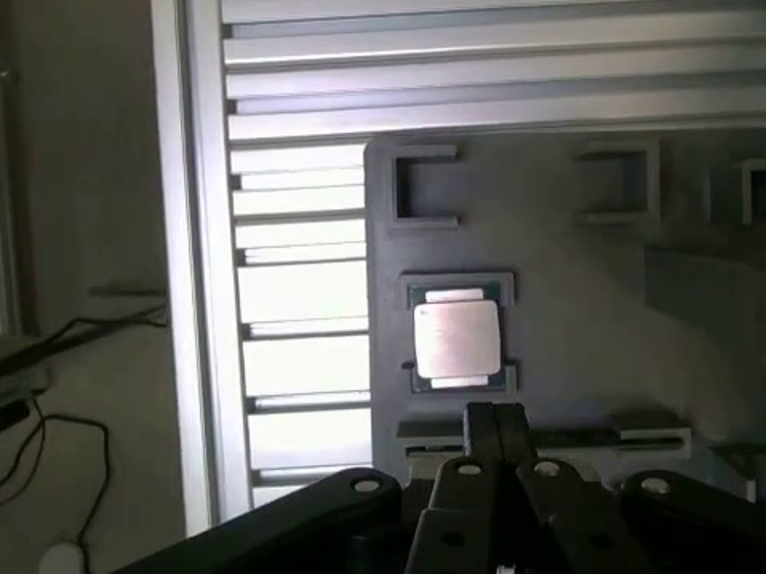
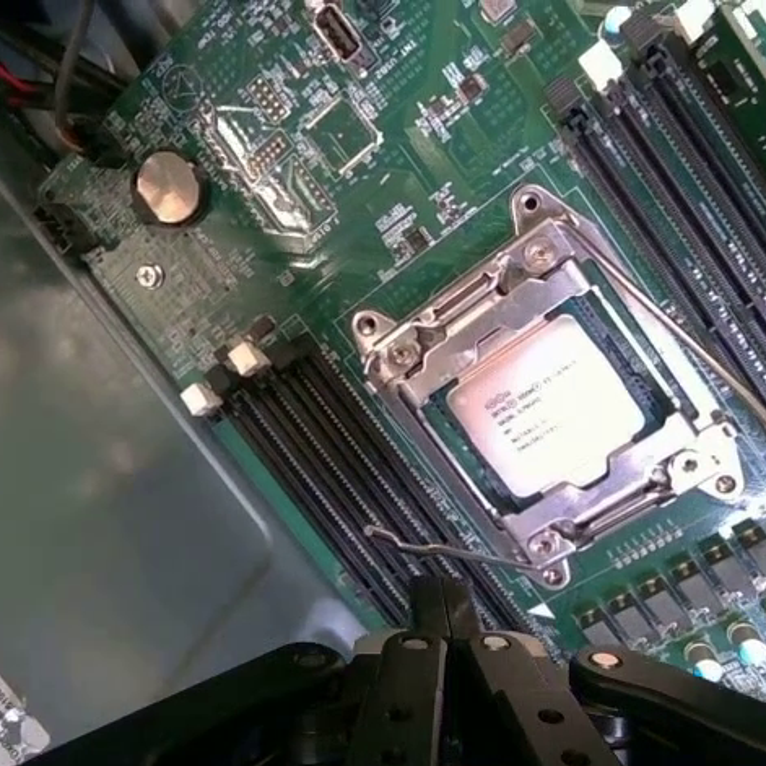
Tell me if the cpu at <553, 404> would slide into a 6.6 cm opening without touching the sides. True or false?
True.
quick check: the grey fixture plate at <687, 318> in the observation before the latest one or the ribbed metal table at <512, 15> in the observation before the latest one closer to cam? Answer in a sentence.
The grey fixture plate at <687, 318> in the observation before the latest one and the ribbed metal table at <512, 15> in the observation before the latest one differ in depth, and the closer of them is the grey fixture plate.
